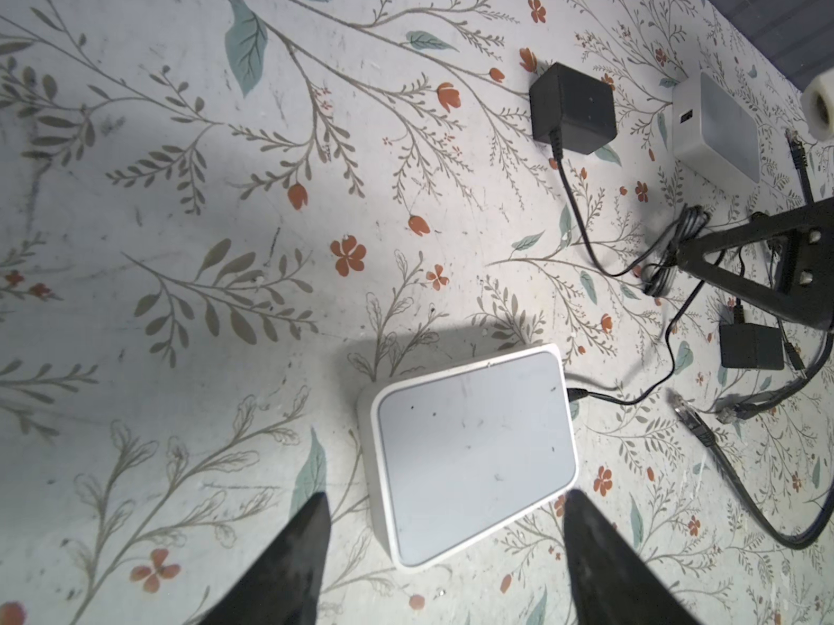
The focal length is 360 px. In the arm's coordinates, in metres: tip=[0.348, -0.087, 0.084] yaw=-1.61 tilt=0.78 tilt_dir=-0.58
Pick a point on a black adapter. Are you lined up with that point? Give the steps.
Black adapter: at (571, 99)
Spot straight below the gripper: (383, 471)
Offset right in the picture ≈ 0.106 m
Offset up in the picture ≈ 0.183 m
Picture right, in the arm's axes = (cos(yaw), sin(yaw)) = (cos(-1.61), sin(-1.61)) = (-0.039, -0.999)
Picture up, in the arm's axes = (-sin(yaw), cos(yaw)) = (0.999, -0.039)
Move = offset right × picture right + offset up × picture up = 0.106 × (-0.039, -0.999) + 0.183 × (0.999, -0.039) = (0.179, -0.113) m
Goal = tip + move = (0.348, -0.087) + (0.179, -0.113) = (0.527, -0.200) m
Distance to move = √(0.179² + (-0.113)²) = 0.212 m
Lined up (within 0.02 m)? 0.212 ≥ 0.02, so no
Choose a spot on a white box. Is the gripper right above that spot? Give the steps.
White box: at (469, 449)
Spot straight below the gripper: (383, 471)
Offset right in the picture ≈ 0.039 m
Offset up in the picture ≈ 0.004 m
Picture right, in the arm's axes = (cos(yaw), sin(yaw)) = (cos(-1.61), sin(-1.61)) = (-0.039, -0.999)
Picture up, in the arm's axes = (-sin(yaw), cos(yaw)) = (0.999, -0.039)
Move = offset right × picture right + offset up × picture up = 0.039 × (-0.039, -0.999) + 0.004 × (0.999, -0.039) = (0.002, -0.039) m
Goal = tip + move = (0.348, -0.087) + (0.002, -0.039) = (0.350, -0.126) m
Distance to move = √(0.002² + (-0.039)²) = 0.039 m
Lined up (within 0.02 m)? 0.039 ≥ 0.02, so no
